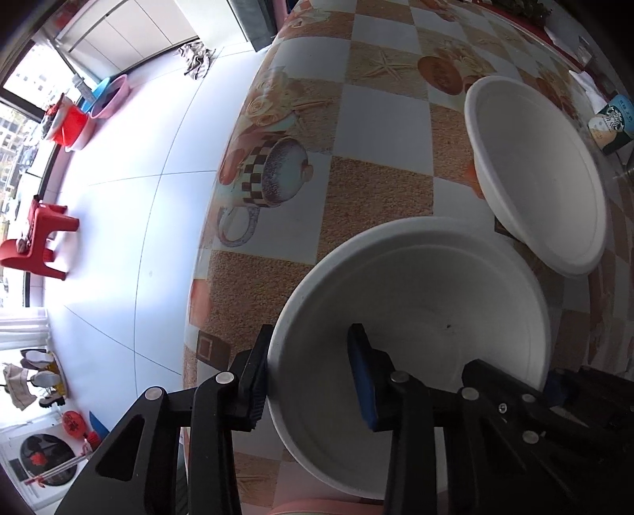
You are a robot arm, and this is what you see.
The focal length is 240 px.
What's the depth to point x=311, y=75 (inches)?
Approx. 5.2 inches.
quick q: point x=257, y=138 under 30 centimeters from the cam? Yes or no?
Yes.
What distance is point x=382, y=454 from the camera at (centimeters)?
Approx. 9.3 centimeters.
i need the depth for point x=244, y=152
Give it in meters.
Approx. 0.134 meters.
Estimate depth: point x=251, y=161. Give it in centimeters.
Approx. 13.3 centimeters.
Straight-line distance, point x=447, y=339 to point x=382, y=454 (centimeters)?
Approx. 7.0 centimeters.
